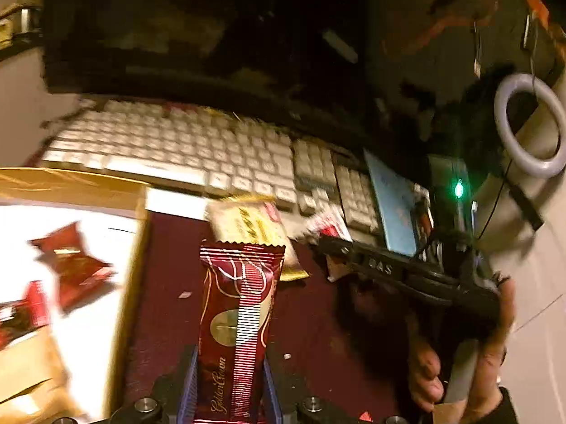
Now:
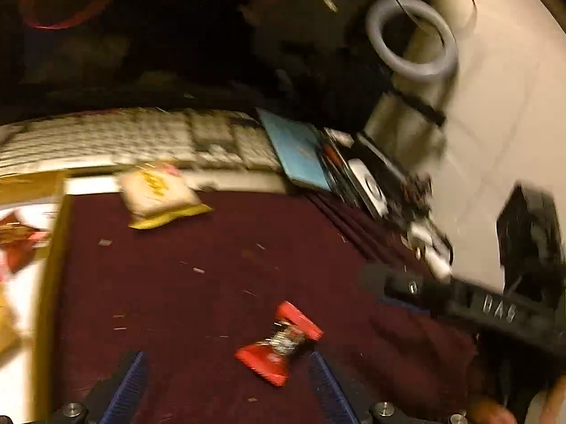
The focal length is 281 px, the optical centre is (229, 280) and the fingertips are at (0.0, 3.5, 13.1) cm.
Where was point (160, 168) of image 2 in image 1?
[260, 208]
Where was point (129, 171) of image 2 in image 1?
[223, 201]
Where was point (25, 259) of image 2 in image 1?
[83, 297]
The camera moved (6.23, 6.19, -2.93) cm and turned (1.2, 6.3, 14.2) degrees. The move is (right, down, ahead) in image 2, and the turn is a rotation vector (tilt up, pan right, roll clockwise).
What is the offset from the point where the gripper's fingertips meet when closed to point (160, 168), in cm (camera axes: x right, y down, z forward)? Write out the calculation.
Match in image 1: (260, 208)
Lens distortion: too large to triangulate
Depth by eye ≈ 29.9 cm
Right of the camera ≈ -8.0 cm
Down from the camera ≈ -12.9 cm
Offset = (right, down, depth) - fingertips = (-8.0, -12.9, 29.9) - (0.0, 3.5, 13.1) = (-8.0, -16.4, 16.8) cm
Is that point where the fingertips would close? no
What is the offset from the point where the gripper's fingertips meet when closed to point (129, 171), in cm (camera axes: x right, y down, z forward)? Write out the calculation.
Match in image 1: (223, 201)
Lens distortion: too large to triangulate
Depth by eye ≈ 29.2 cm
Right of the camera ≈ -11.6 cm
Down from the camera ≈ -12.6 cm
Offset = (right, down, depth) - fingertips = (-11.6, -12.6, 29.2) - (0.0, 3.5, 13.1) = (-11.6, -16.1, 16.1) cm
Is that point where the fingertips would close? no
